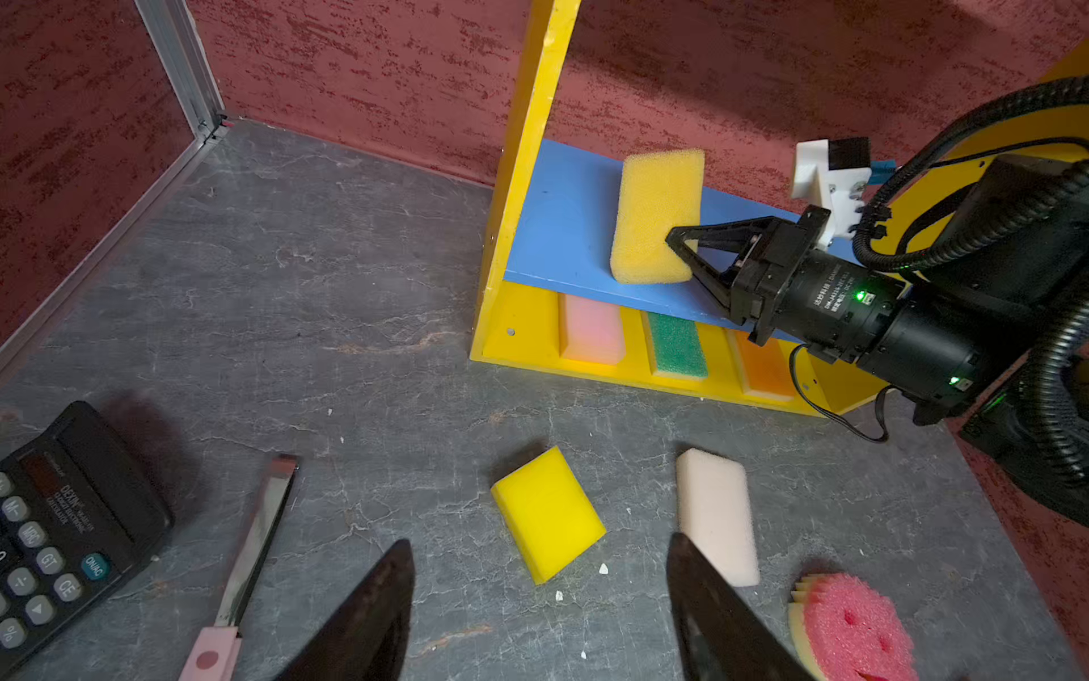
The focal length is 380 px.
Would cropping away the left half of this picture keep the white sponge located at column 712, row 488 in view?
Yes.
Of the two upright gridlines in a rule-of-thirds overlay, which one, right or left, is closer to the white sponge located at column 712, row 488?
Right.
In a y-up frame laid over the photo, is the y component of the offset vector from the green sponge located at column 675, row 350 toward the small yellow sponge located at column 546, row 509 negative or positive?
Negative.
